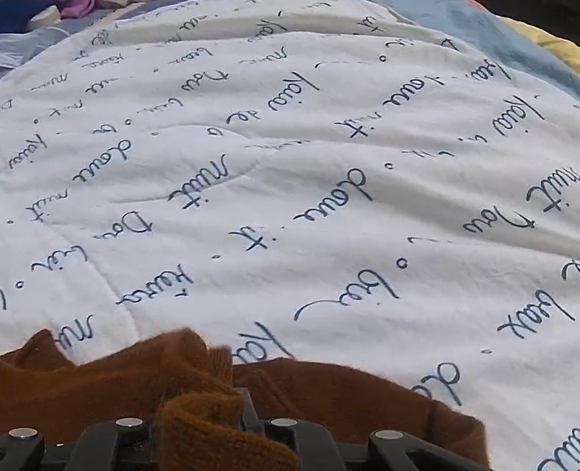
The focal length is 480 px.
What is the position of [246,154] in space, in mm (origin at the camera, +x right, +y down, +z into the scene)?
(-28, -53, 314)

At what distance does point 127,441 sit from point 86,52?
0.504 m

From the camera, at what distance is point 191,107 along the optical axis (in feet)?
1.208

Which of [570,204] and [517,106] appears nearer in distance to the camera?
[570,204]

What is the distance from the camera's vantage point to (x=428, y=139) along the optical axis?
0.301 meters

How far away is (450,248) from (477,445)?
11.5 centimetres

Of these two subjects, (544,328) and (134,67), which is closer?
(544,328)

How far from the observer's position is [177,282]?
0.824 feet

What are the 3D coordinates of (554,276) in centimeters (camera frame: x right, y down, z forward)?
(14.0, 1.8, 22.7)

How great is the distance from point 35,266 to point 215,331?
0.133 meters

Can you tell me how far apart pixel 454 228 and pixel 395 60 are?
0.182 meters

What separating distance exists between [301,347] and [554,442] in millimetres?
126

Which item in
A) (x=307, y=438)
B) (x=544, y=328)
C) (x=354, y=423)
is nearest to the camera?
(x=307, y=438)

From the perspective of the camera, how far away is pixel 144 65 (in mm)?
434

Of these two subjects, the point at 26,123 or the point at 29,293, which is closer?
the point at 29,293

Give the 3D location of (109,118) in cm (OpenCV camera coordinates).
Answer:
(-14.5, -9.9, 37.1)

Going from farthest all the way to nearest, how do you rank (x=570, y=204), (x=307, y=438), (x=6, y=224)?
(x=6, y=224) → (x=570, y=204) → (x=307, y=438)

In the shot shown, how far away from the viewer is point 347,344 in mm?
218

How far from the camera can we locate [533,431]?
7.12 inches

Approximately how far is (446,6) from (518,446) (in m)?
0.457

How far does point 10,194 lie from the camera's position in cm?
32.6

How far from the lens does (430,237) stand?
25.6cm

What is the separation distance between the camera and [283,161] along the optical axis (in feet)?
1.003
